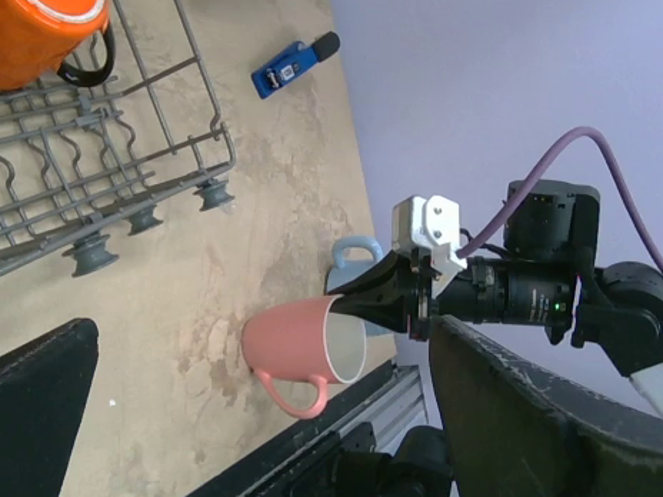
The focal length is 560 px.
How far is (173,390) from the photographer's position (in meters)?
0.464

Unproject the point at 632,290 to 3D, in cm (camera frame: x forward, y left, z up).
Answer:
(42.7, -22.3, -3.1)

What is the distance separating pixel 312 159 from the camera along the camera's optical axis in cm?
73.4

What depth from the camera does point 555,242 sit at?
448 millimetres

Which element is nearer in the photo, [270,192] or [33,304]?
[33,304]

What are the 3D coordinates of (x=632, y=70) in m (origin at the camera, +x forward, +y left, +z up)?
(0.727, -0.384, 0.228)

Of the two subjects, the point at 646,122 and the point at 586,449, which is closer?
the point at 586,449

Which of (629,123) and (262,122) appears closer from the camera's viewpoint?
(262,122)

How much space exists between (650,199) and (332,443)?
1.650ft

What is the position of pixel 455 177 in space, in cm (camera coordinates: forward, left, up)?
(84.1, -18.3, 10.6)

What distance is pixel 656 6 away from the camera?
710 mm

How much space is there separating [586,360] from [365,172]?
1.382 feet

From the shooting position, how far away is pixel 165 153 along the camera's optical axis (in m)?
0.458

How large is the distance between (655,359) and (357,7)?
69.1 centimetres

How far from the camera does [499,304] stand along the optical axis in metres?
0.462

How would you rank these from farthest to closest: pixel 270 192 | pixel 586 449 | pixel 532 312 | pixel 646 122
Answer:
pixel 646 122, pixel 270 192, pixel 532 312, pixel 586 449

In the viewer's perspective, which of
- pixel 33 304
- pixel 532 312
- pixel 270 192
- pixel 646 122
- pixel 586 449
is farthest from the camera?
pixel 646 122

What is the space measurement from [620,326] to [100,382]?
38.9 centimetres

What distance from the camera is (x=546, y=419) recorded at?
8.5 centimetres

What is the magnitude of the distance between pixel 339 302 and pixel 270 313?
0.075m

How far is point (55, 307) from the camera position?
0.379 m

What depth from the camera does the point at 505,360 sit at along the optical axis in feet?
0.365

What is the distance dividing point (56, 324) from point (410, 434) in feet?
1.283
